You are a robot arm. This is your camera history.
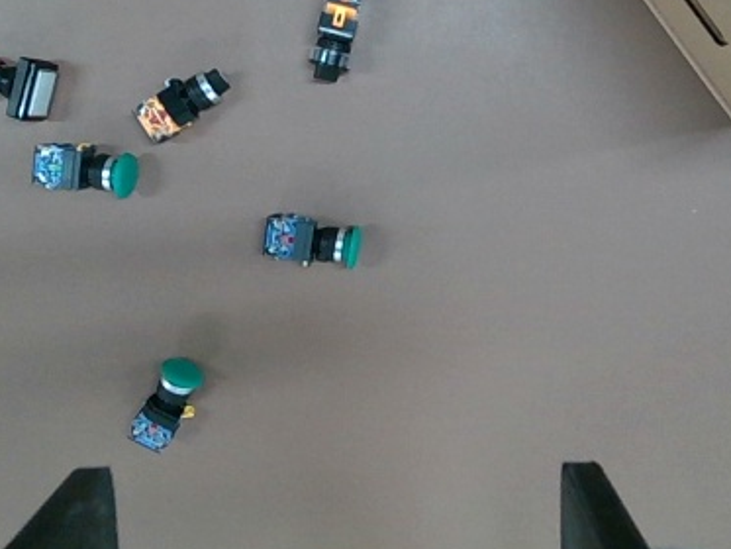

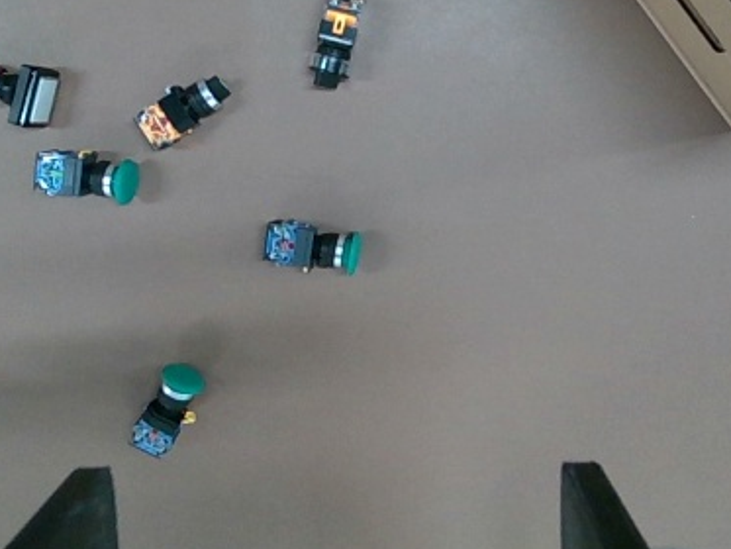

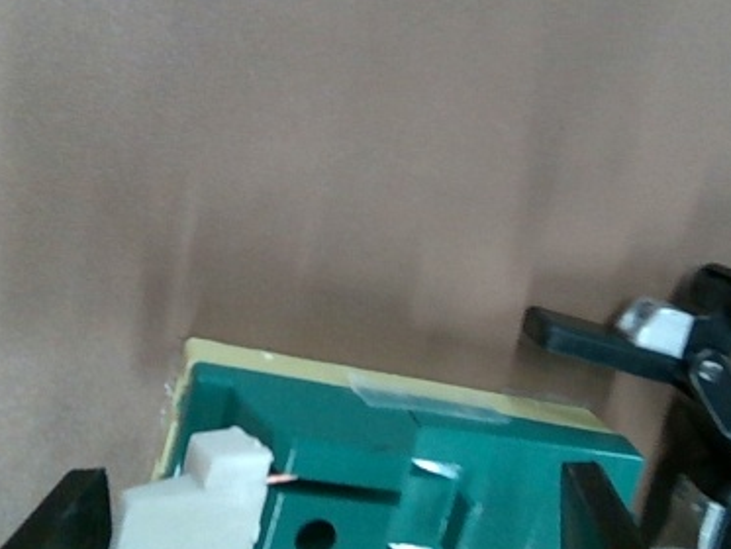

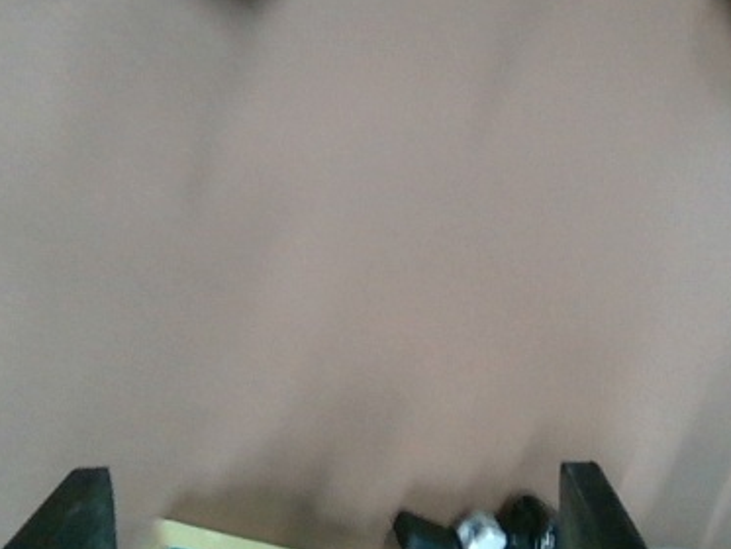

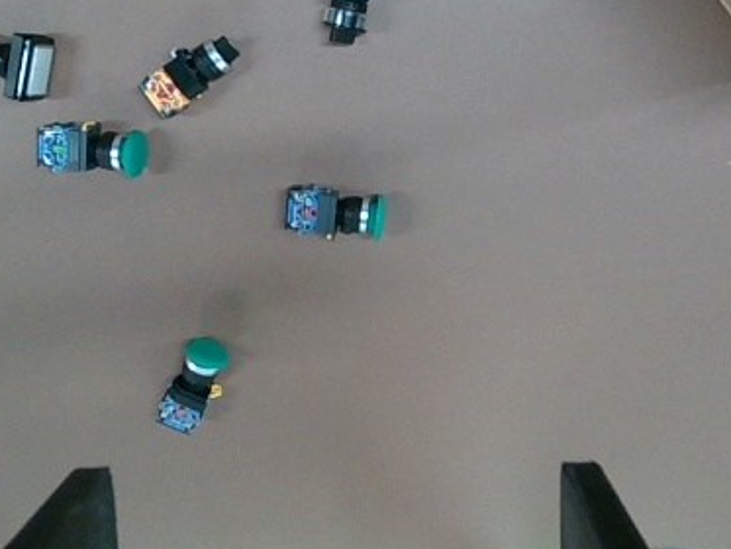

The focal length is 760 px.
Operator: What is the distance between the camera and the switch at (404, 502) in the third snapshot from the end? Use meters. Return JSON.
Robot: {"result_m": 0.180}
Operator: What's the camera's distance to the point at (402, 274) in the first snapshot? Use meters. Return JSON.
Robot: {"result_m": 0.664}
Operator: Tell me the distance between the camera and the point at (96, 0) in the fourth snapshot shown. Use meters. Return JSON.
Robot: {"result_m": 0.214}
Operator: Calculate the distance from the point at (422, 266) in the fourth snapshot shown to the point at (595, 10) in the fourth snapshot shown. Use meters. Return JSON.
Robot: {"result_m": 0.115}
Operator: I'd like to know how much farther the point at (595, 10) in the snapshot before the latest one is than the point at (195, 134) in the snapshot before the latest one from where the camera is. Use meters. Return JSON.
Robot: {"result_m": 0.037}
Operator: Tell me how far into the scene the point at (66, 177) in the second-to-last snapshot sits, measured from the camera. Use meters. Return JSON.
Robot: {"result_m": 0.227}
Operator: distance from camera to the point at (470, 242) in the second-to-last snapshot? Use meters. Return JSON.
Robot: {"result_m": 0.285}
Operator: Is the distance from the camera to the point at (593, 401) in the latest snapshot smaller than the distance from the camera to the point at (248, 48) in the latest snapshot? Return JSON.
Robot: {"result": false}
